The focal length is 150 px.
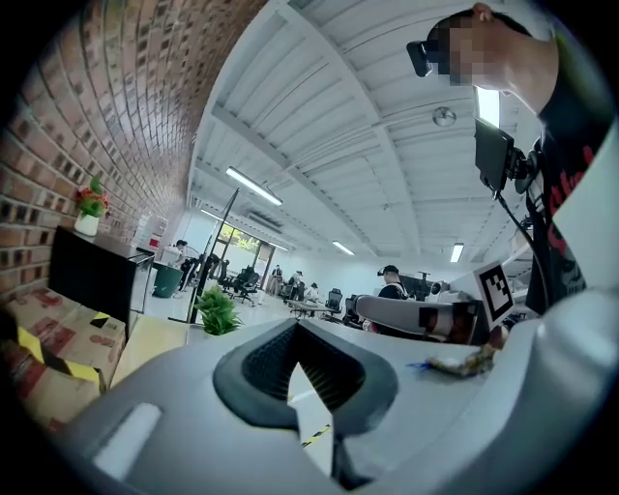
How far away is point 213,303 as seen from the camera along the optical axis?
19.14 inches

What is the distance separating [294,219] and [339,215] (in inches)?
66.47

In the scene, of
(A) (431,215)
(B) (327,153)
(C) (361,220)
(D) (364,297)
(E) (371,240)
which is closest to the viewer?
(D) (364,297)

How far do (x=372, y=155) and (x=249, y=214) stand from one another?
13.416 ft

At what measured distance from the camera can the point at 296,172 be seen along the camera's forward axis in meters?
2.322

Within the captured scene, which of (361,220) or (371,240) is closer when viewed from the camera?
(361,220)

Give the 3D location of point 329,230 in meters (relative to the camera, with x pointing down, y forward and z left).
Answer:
(-0.454, 4.586, -0.552)

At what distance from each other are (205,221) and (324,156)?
16.602 feet

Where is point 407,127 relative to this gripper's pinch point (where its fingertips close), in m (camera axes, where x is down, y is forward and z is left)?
(-1.345, 1.048, -1.039)

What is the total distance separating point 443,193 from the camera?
5.896 feet

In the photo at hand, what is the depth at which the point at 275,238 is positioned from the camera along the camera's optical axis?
16.374 ft

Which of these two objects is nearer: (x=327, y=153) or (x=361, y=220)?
(x=327, y=153)

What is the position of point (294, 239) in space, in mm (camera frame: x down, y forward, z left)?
(-192, 5003, 605)

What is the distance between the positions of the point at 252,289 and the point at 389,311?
4758mm

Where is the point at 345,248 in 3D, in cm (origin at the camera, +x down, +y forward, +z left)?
(13.2, 456.1, -107.6)

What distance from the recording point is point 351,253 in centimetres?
461.2

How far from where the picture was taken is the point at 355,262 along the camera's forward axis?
15.113 ft

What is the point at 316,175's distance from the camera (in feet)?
7.897

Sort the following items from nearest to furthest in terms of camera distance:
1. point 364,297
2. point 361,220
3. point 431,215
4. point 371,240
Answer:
point 364,297 < point 431,215 < point 361,220 < point 371,240

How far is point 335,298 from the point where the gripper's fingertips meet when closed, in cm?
501.8

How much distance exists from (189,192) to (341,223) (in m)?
4.339

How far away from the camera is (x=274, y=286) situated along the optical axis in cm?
486.3

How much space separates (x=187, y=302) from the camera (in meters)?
2.347

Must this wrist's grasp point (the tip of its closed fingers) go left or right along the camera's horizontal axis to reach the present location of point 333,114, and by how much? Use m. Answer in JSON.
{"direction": "right", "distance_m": 0.232}

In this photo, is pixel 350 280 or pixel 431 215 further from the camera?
pixel 350 280

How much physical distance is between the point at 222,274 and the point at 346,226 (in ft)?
12.490

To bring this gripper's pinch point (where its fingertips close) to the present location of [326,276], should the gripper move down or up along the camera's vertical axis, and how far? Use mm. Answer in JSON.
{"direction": "down", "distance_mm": 1020}
